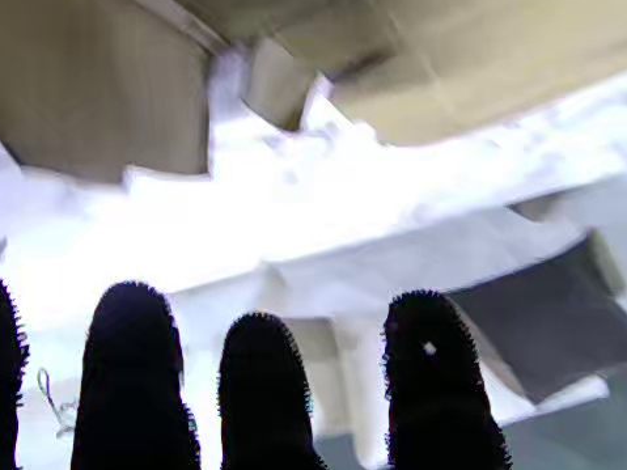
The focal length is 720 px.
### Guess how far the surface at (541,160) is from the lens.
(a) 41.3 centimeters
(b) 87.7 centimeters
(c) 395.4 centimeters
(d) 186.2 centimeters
(a) 41.3 centimeters

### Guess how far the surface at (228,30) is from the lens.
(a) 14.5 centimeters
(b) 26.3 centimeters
(a) 14.5 centimeters

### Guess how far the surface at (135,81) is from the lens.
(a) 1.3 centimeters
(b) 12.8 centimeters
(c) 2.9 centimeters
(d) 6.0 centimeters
(b) 12.8 centimeters

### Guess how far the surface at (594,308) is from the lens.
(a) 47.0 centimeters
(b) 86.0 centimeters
(b) 86.0 centimeters

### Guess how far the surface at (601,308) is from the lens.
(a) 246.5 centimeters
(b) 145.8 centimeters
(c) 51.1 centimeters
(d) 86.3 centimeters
(d) 86.3 centimeters

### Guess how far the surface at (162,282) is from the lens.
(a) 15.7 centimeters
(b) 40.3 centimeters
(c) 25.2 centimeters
(b) 40.3 centimeters

